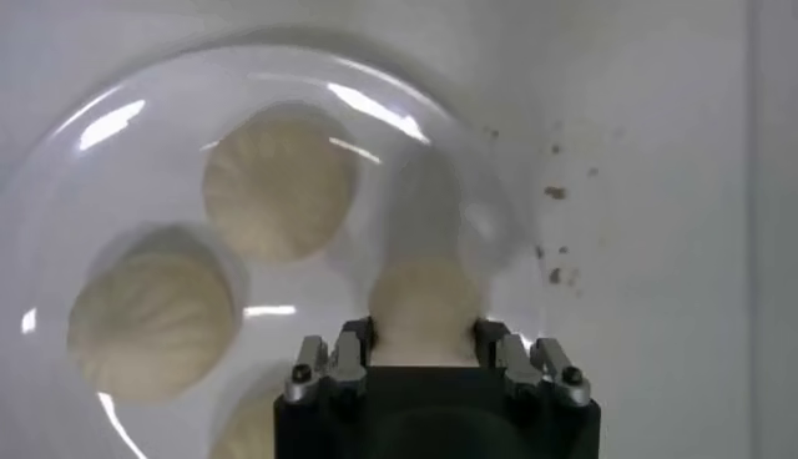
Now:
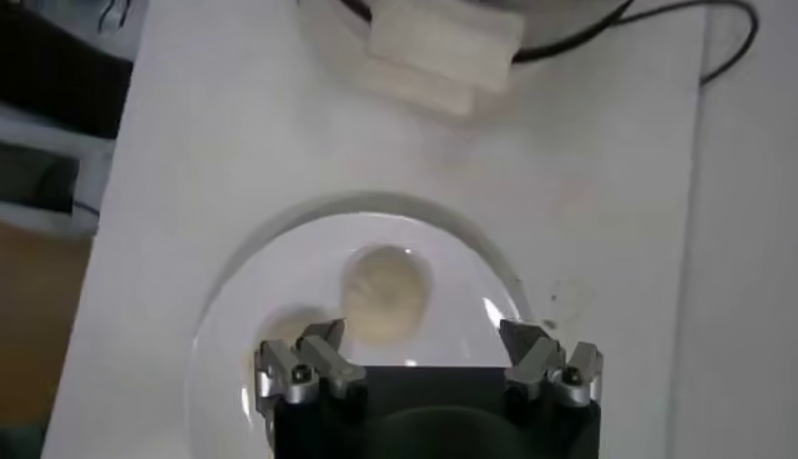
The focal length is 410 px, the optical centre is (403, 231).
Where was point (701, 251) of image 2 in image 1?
[778, 39]
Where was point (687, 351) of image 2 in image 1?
[769, 199]
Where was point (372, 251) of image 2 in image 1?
[245, 118]
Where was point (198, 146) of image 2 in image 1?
out of view
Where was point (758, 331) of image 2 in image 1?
out of view
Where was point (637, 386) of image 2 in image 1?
[697, 263]
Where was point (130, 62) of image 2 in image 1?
out of view
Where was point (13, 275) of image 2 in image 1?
out of view
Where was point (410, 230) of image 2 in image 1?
[297, 69]
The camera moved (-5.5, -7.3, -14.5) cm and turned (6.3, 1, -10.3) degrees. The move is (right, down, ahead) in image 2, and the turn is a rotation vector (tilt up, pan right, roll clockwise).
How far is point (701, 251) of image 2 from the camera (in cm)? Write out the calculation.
Same point in image 1: (778, 39)
Lens distortion: small
Corrected for the turn = (778, 39) rotated by (-6.3, -1, 10.3) degrees = (775, 158)
Parallax in y = 158 - 251 = -93 px
Pixels from centre = 158 - 231 = -73 px
Depth = (focal length * move down - pixels from centre * move ahead) / parallax = (410 * (-7.3) - (-73) * (-14.5)) / (-93) = (-2993 - 1058.5) / (-93) = -4051.5 / (-93) = 43.6 cm
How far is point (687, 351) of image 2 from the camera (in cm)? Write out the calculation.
Same point in image 1: (769, 199)
Lens distortion: small
Corrected for the turn = (769, 199) rotated by (-6.3, -1, 10.3) degrees = (754, 309)
Parallax in x = 754 - 687 = 67 px
Pixels from centre = 754 - 403 = 351 px
Depth = (focal length * move right - pixels from centre * move ahead) / parallax = (410 * (-5.5) - 351 * (-14.5)) / 67 = (-2255 - (-5089.5)) / 67 = 2834.5 / 67 = 42.3 cm
